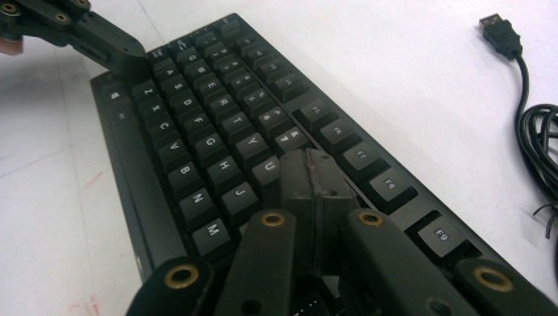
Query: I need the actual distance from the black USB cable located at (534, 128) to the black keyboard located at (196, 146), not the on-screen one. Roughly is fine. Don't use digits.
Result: Eighteen centimetres
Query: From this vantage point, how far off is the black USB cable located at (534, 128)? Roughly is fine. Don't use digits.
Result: Fifteen centimetres
